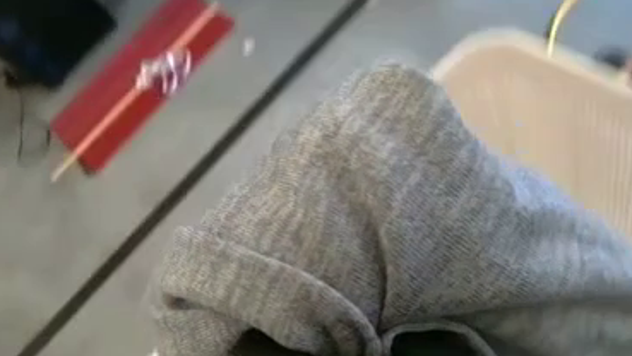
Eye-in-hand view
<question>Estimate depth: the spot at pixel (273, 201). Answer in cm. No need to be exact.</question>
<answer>Looks like 9 centimetres.</answer>
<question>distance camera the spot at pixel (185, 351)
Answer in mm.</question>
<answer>It's roughly 86 millimetres from the lens.</answer>
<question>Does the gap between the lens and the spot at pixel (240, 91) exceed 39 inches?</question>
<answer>yes</answer>
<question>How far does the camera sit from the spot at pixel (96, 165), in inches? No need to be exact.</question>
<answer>That's 79 inches.</answer>
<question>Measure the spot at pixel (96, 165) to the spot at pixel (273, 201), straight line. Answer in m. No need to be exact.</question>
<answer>The distance is about 2.08 metres.</answer>
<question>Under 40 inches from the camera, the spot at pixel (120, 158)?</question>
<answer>no</answer>
